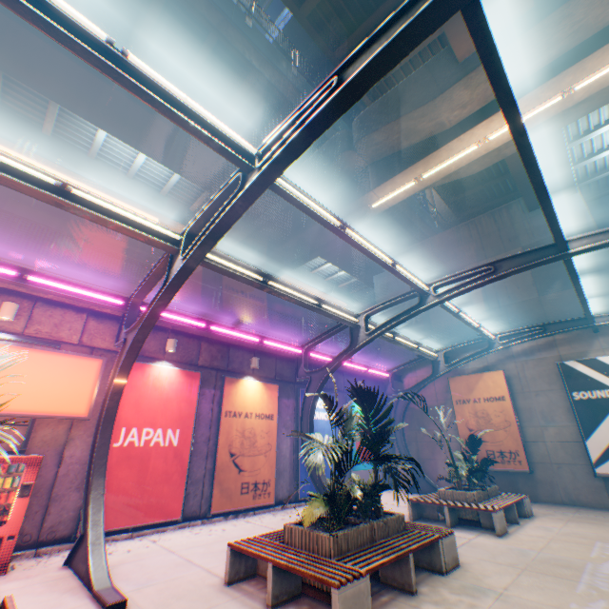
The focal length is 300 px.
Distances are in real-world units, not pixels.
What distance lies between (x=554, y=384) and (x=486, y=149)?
10804 millimetres

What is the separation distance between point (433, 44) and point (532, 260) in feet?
29.1

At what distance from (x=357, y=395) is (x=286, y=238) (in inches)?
456

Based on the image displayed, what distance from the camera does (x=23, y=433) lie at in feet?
24.0

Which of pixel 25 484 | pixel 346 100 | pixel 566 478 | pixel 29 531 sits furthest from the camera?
pixel 566 478

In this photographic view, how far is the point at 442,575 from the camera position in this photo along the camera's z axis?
5.80 meters

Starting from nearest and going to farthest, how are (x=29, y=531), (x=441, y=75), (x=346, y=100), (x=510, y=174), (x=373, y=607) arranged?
(x=346, y=100) → (x=373, y=607) → (x=29, y=531) → (x=441, y=75) → (x=510, y=174)

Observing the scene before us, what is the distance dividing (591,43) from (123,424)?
17.3 meters

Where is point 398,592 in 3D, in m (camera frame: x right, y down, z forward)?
(1.58, 4.86, 5.14)

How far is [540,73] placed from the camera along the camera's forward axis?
376 inches

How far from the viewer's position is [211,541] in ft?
25.4

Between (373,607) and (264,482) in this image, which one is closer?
(373,607)

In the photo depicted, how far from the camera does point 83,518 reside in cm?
634

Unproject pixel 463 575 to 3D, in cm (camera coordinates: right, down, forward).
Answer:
(304, 516, 580)

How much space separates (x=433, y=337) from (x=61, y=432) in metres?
17.7

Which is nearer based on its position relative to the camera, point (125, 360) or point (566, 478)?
point (125, 360)

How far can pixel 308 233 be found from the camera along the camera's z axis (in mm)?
16156

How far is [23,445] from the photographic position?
7.17m

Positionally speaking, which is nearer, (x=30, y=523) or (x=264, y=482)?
(x=30, y=523)

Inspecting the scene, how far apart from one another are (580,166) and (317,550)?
2055 centimetres

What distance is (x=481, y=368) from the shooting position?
638 inches

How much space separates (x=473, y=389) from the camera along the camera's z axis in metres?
15.4

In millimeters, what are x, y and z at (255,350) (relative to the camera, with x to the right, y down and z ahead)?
(-2077, 1956, 12906)
